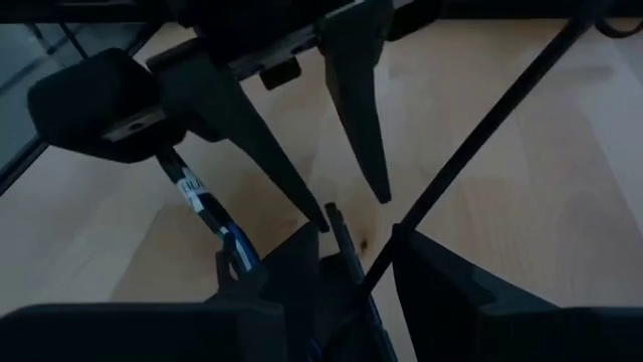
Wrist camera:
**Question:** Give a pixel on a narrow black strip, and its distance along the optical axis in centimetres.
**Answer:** (347, 247), 15.5 cm

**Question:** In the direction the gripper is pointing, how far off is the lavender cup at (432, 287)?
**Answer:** I don't see the lavender cup anywhere in the frame.

